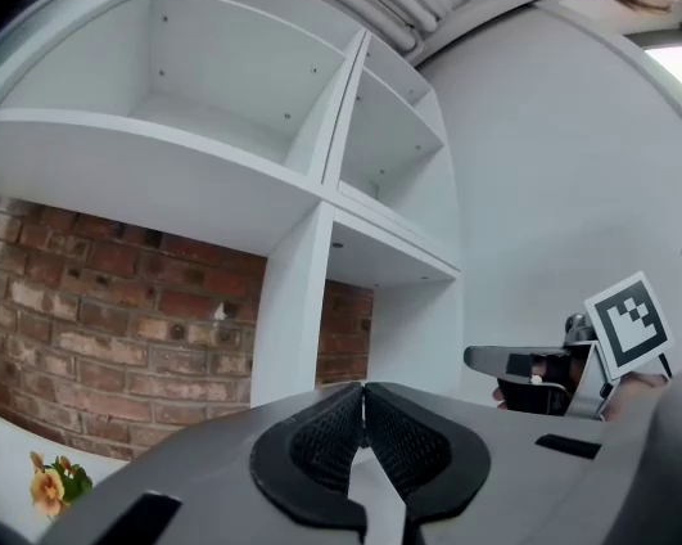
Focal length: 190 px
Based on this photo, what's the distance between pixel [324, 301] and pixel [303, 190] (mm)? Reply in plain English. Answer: distance from pixel [324, 301] to pixel [303, 190] is roughly 385 millimetres
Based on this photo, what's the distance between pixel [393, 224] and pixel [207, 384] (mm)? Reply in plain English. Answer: distance from pixel [393, 224] to pixel [207, 384] is roughly 471 millimetres
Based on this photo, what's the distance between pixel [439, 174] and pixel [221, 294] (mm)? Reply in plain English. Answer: distance from pixel [439, 174] to pixel [221, 294] is roughly 559 millimetres
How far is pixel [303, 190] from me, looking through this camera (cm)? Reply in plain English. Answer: Looking through the camera, pixel [303, 190] is about 17.1 centimetres away.
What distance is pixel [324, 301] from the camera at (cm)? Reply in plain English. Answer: Pixel [324, 301] appears at a camera distance of 52.4 centimetres.
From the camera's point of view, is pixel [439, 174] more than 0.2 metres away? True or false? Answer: true
